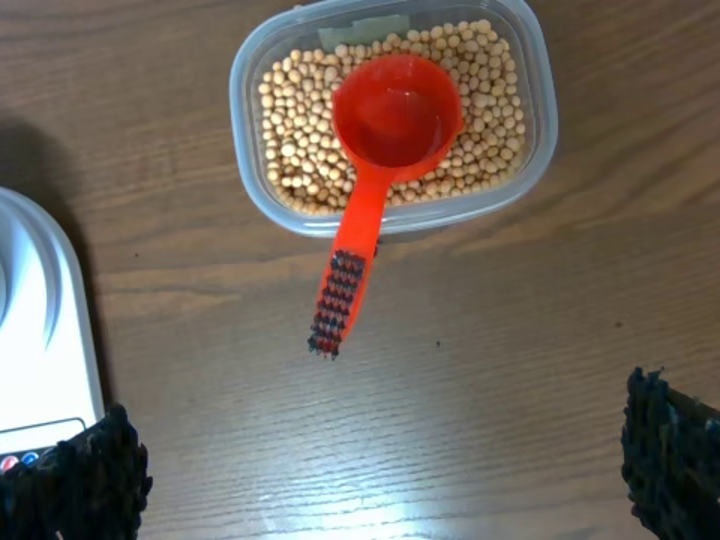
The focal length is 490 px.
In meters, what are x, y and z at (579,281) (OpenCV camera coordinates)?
(0.137, 0.007, 0.300)

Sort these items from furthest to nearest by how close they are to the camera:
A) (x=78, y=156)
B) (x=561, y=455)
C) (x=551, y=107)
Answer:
(x=78, y=156)
(x=561, y=455)
(x=551, y=107)

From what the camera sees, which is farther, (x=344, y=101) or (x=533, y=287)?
(x=533, y=287)

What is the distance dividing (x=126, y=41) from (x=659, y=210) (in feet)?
1.203

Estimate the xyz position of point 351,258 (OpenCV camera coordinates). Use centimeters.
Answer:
(-0.4, -0.5, 23.1)

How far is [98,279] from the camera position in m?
0.327

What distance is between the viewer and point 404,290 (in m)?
0.310

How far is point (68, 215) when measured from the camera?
331 mm

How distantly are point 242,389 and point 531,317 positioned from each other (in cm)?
19.0

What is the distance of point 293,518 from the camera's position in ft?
1.021

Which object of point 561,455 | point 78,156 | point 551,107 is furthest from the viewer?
point 78,156

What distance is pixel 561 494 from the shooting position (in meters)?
0.297

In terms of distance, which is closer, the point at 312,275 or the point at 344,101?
the point at 344,101

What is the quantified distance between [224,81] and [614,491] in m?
0.360

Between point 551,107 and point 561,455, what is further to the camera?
point 561,455

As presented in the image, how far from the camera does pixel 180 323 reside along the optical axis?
322 mm

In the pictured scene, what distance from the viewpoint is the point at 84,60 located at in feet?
1.094

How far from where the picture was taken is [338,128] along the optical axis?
0.243 meters

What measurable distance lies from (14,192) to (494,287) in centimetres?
31.2

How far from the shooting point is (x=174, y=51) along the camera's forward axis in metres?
0.328

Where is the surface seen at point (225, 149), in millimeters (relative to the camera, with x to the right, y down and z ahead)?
(-89, -80, 322)

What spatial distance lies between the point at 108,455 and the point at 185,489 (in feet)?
0.887

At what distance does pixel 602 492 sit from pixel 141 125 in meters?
0.379
